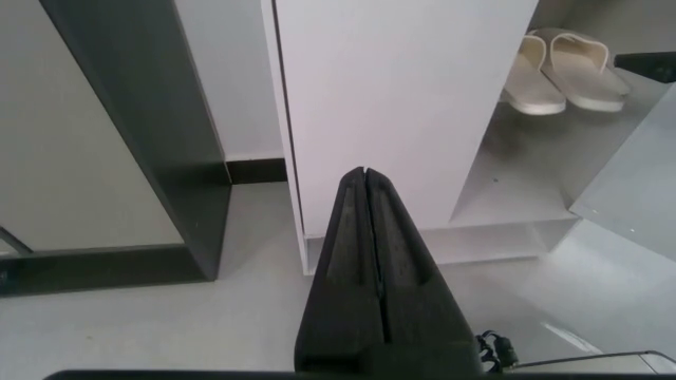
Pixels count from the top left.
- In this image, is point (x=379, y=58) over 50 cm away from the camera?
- no
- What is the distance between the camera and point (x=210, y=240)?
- 60.9 cm
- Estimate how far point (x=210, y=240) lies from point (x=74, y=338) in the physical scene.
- 26.1 cm
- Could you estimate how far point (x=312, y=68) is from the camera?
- 33.4 cm
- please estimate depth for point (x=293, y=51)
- 32.0 cm
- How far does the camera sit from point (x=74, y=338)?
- 55.6 cm
